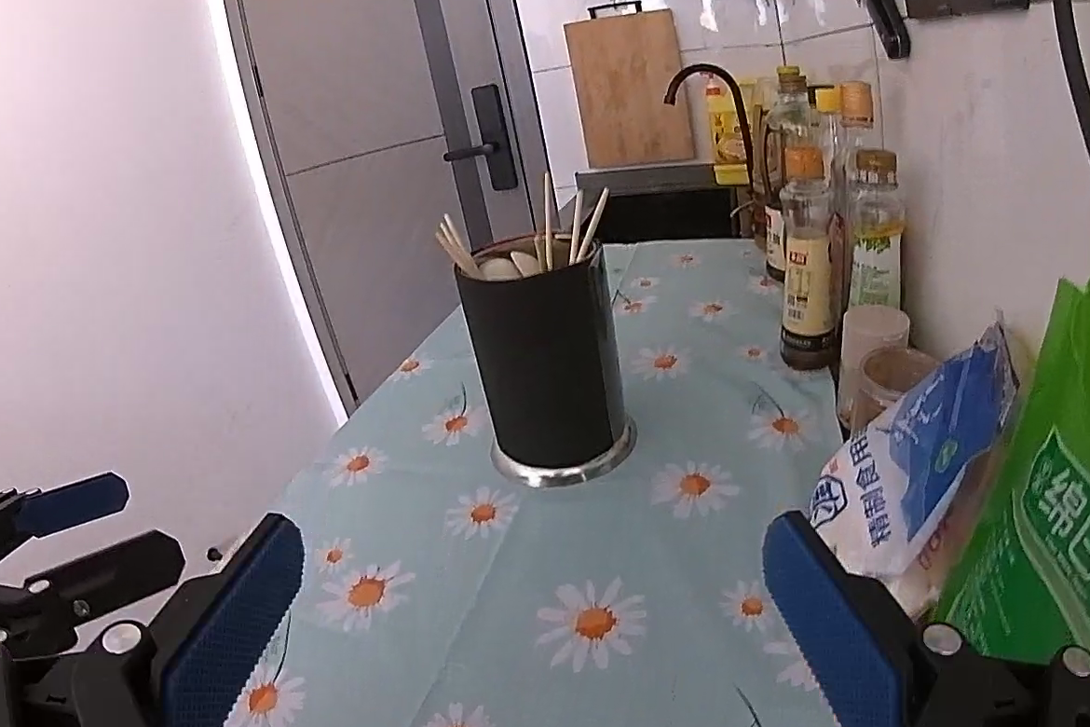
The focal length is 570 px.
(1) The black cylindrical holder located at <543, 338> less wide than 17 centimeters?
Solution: Yes.
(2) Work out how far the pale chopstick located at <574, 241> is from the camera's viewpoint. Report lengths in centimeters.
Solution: 42.5
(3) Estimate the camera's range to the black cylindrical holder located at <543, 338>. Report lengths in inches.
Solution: 15.0
